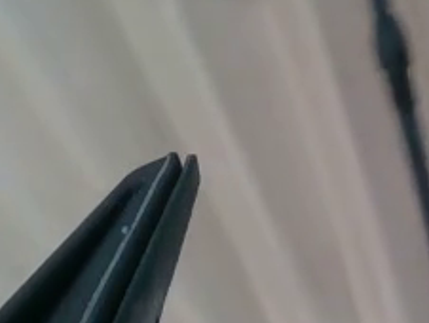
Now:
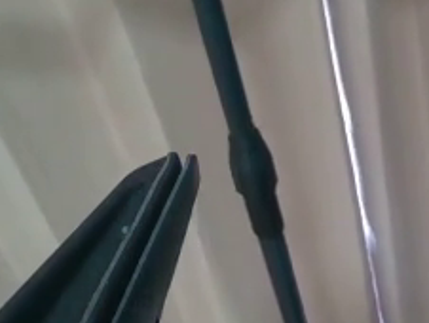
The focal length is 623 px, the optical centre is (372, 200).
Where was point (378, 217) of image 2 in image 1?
out of view
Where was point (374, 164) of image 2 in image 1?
out of view
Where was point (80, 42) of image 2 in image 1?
out of view
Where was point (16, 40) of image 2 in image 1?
out of view
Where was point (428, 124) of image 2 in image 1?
out of view
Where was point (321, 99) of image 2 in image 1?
out of view
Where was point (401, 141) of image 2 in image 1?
out of view
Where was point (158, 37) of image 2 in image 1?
out of view
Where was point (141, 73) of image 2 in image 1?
out of view
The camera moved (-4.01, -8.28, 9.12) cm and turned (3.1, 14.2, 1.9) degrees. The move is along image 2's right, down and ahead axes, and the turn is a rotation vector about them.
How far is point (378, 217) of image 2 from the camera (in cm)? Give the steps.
Match in image 1: out of view, so can't triangulate
Estimated depth ≈ 89.7 cm
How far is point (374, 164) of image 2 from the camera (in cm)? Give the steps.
Match in image 1: out of view, so can't triangulate
Estimated depth ≈ 84.0 cm
